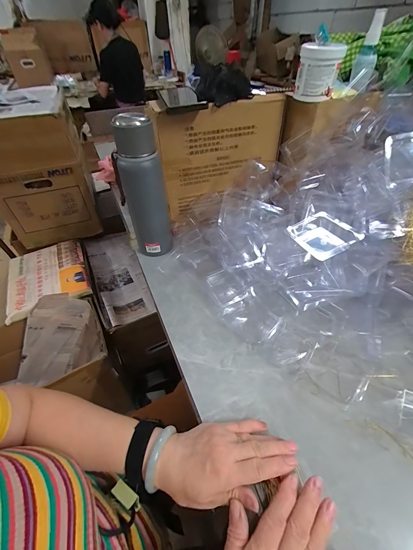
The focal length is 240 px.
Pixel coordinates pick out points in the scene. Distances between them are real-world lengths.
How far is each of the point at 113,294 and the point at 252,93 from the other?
80.7 cm

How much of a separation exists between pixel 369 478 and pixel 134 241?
2.011 ft

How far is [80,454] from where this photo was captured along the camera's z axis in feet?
0.956

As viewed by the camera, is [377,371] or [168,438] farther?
[377,371]

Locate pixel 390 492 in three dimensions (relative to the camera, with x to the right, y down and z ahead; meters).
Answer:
(0.212, 0.251, 0.280)

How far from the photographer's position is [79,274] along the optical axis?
0.950m

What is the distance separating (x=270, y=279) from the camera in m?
0.482

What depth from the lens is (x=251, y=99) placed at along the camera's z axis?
49.4 centimetres

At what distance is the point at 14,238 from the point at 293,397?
1.341 meters

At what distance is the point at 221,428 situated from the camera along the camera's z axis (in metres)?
0.304

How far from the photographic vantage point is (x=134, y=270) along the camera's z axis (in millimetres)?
1078

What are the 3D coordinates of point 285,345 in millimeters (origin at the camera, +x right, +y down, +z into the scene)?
(134, 119, 410)

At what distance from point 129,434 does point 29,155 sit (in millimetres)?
1001

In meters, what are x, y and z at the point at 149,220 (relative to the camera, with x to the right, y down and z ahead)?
(-0.124, -0.117, 0.522)

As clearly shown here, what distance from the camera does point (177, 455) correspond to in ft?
0.923

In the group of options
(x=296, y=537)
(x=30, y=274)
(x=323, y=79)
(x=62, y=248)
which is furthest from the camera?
(x=62, y=248)

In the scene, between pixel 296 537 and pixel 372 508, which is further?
pixel 372 508

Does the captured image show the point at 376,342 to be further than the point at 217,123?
No

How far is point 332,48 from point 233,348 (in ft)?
1.857

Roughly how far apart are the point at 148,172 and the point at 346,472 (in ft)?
1.740

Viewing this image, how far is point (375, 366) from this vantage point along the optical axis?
383 millimetres

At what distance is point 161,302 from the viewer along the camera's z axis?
48.5 cm

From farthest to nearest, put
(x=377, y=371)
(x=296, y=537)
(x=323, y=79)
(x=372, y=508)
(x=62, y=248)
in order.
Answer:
1. (x=62, y=248)
2. (x=323, y=79)
3. (x=377, y=371)
4. (x=372, y=508)
5. (x=296, y=537)
